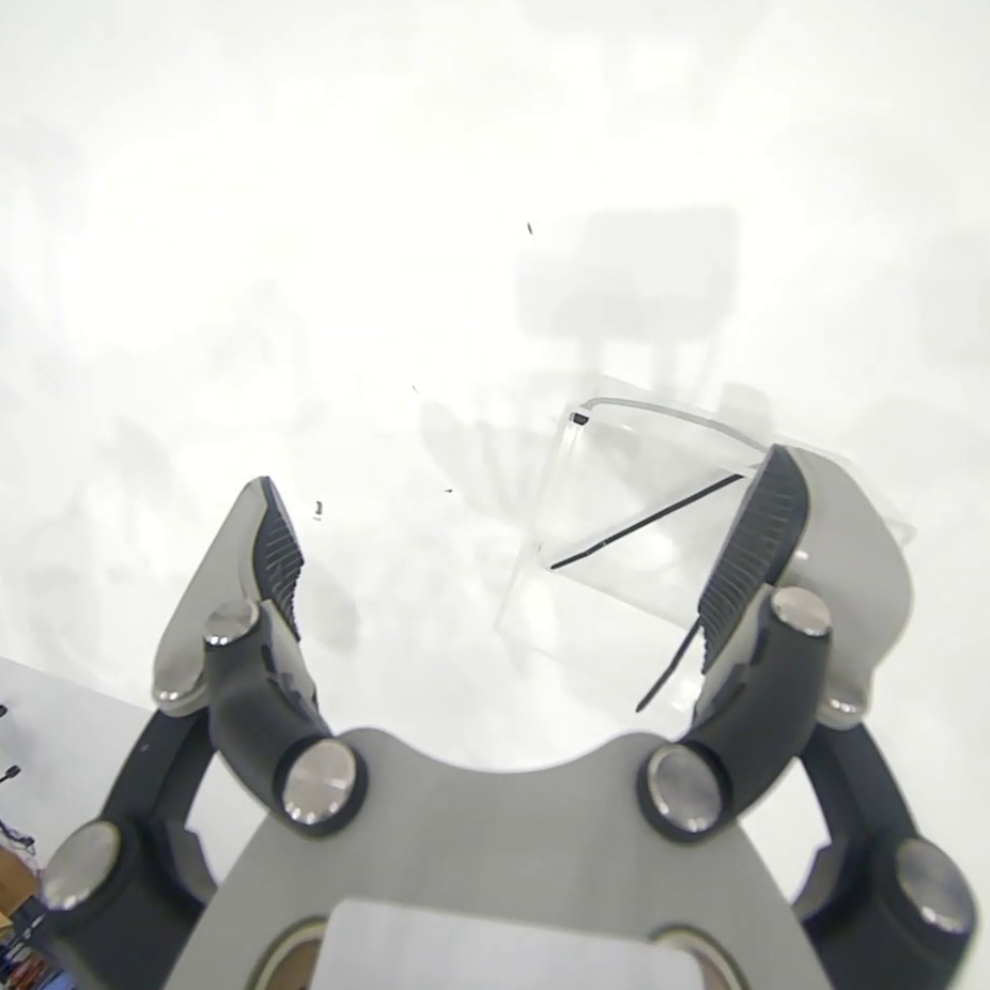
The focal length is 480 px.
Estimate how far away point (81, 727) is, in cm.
212.3
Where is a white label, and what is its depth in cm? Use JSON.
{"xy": [424, 978], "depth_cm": 4.3}
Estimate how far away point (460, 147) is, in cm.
15.6
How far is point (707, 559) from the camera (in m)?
0.180
